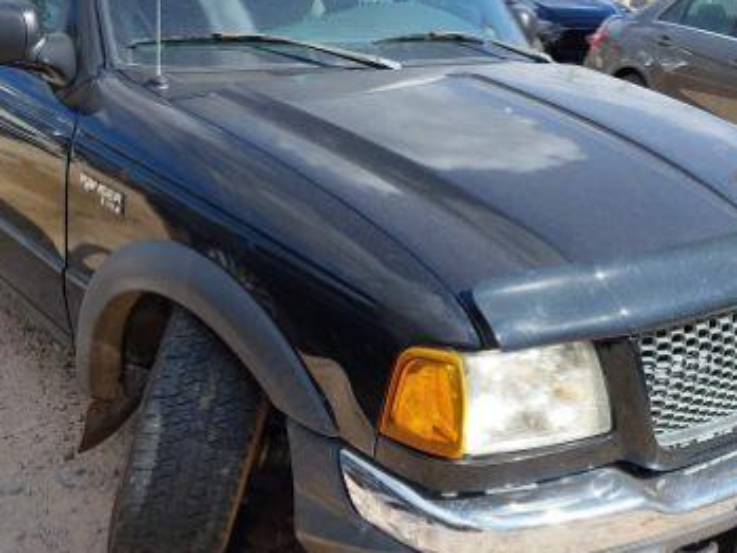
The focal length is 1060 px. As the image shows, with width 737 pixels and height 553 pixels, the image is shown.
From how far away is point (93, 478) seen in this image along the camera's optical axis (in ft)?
10.5

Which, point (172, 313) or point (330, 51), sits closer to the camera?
point (172, 313)

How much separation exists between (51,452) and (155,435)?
1.12 meters

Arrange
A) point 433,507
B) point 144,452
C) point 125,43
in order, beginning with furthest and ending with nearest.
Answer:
point 125,43
point 144,452
point 433,507

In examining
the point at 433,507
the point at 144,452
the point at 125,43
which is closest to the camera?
the point at 433,507

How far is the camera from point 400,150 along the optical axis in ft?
7.86

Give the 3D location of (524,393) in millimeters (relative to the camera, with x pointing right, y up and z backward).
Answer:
(288, -215, -1962)

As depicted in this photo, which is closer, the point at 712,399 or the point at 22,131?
the point at 712,399

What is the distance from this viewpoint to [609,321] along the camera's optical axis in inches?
77.0

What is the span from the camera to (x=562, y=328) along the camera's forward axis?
192cm

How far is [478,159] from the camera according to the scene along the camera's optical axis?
241 centimetres

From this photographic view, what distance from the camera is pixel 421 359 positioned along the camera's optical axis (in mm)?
1924

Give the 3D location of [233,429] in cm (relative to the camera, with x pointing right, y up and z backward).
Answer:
(-29, -33, -230)

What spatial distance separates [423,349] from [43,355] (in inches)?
96.7

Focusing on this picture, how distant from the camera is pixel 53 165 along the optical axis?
2868mm

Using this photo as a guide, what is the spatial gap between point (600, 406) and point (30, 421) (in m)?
2.16

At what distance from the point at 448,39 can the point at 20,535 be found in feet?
6.45

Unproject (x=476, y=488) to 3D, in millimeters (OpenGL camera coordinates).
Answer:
(198, -391, -1973)

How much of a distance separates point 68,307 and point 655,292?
1.63 metres

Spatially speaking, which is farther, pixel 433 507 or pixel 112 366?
pixel 112 366

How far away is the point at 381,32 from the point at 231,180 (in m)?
1.15

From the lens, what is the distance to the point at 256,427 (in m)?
2.33

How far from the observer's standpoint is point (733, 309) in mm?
2119
